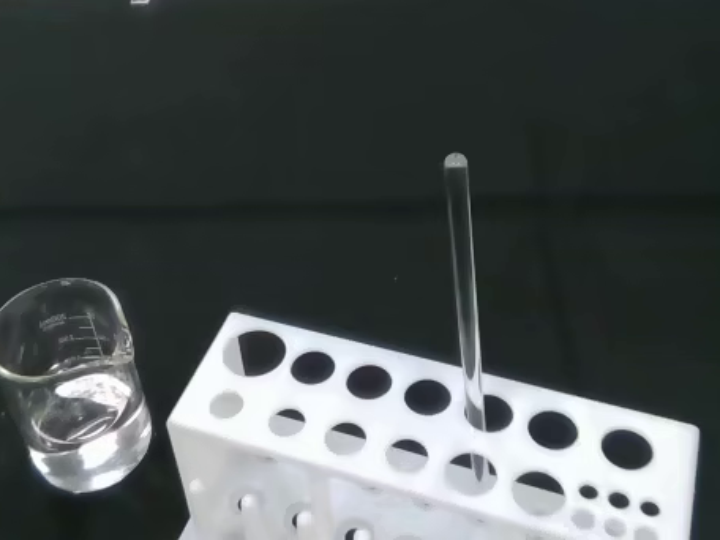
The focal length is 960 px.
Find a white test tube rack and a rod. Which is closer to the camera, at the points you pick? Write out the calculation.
White test tube rack: at (346, 453), depth ~ 43.6 cm
Rod: at (455, 168), depth ~ 32.6 cm
Depths: 32.6 < 43.6
Closer to the camera: rod
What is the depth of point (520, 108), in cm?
76.2
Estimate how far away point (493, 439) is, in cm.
42.4
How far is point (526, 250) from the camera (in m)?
0.64
